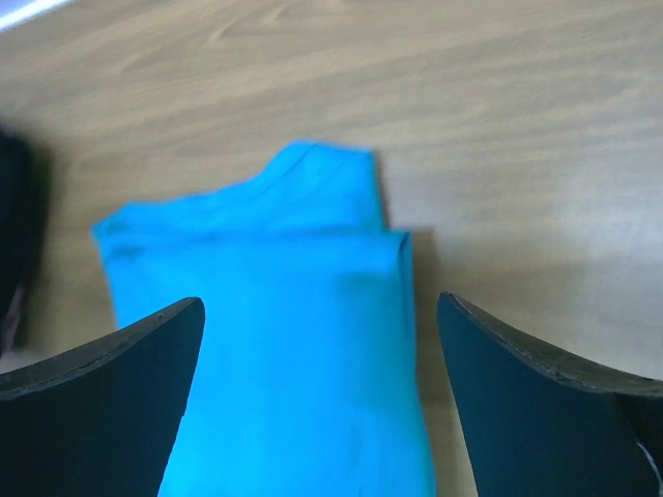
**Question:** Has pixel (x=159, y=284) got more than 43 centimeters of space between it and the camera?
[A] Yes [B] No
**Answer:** B

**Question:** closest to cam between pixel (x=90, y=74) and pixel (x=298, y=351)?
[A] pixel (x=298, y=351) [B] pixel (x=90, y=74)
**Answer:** A

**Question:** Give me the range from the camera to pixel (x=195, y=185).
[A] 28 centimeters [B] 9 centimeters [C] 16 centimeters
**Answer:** A

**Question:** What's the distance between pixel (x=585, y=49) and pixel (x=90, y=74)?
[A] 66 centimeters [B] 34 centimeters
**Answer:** B

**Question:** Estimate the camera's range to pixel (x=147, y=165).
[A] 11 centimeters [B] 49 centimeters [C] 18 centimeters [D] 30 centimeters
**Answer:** D

